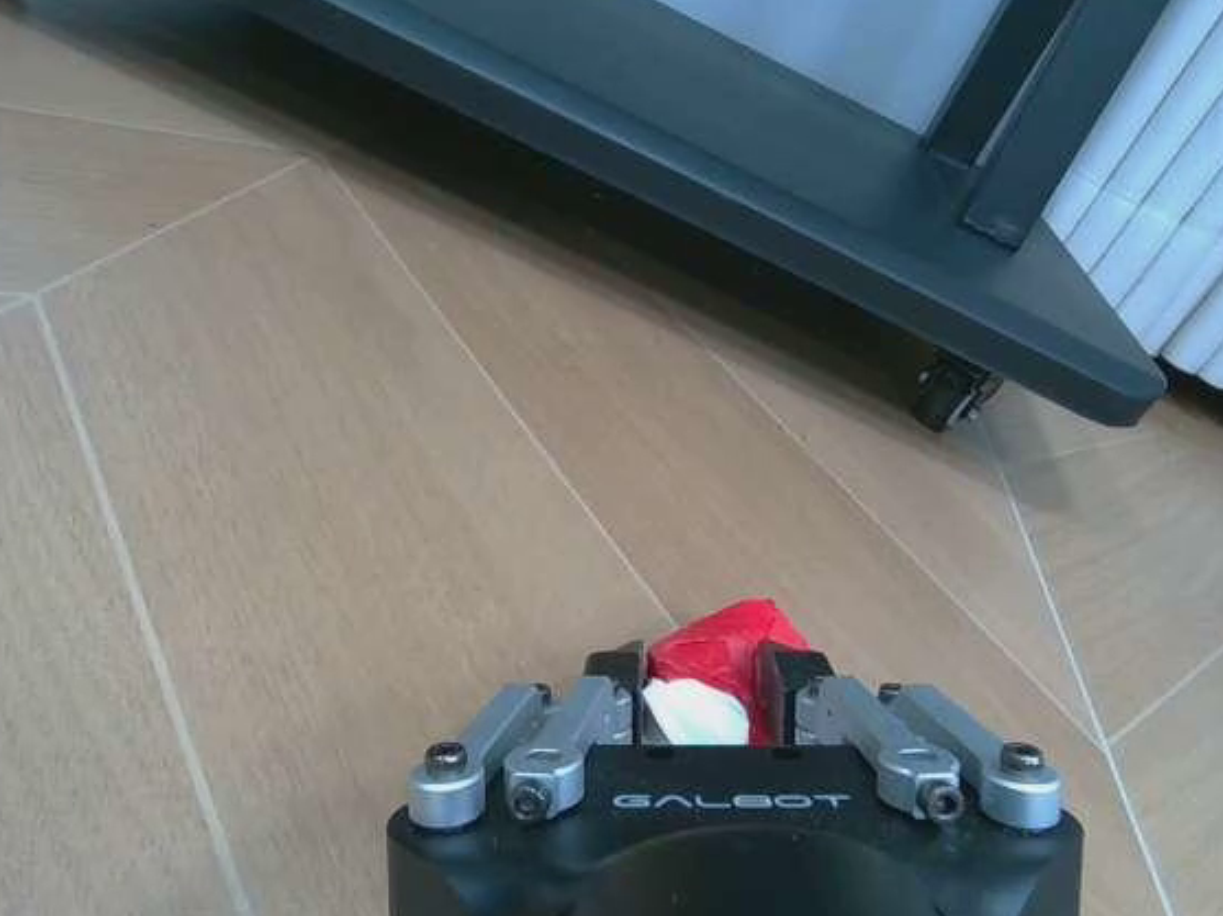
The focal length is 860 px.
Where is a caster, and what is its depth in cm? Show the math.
Pixel: (956, 389)
Edges: (925, 369), (976, 414)
Span in the image = sqrt((976 - 925)^2 + (414 - 369)^2) = 68 px
Actual span ≈ 3.8 cm
Distance from the camera = focal length * actual span / span in the image = 860 * 3.8 / 68 = 48.1 cm
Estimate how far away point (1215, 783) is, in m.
0.334
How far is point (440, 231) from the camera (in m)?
0.424
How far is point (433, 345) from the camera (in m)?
0.345
